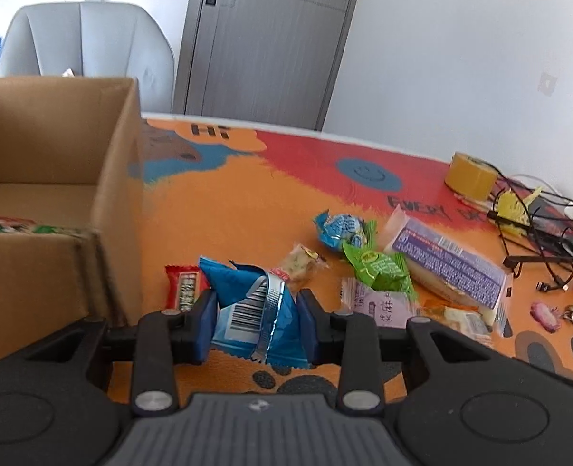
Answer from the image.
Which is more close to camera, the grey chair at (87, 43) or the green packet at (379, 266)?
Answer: The green packet is in front.
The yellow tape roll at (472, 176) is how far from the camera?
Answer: That's 18.3in.
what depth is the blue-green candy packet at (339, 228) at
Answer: Close to 10.7in.
